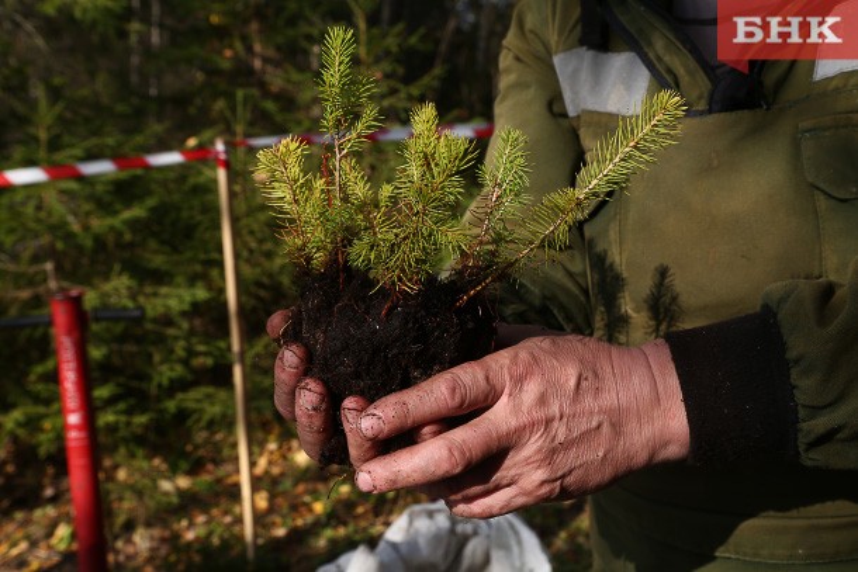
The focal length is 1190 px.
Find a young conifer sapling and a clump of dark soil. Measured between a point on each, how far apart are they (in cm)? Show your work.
Young conifer sapling: at (417, 231), depth ≈ 61.9 cm
Clump of dark soil: at (383, 339), depth ≈ 64.0 cm
Offset across the image ≈ 6.0 cm
Depth offset = 64.0 - 61.9 = 2.1 cm
Straight-line distance = √(offset across the image² + depth offset²) = √(6.0² + 2.1²) = 6.4 cm
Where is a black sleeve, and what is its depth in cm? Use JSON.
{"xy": [736, 391], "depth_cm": 64.3}
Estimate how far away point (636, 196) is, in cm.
76.2
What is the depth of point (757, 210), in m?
0.721
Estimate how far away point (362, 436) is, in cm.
62.1
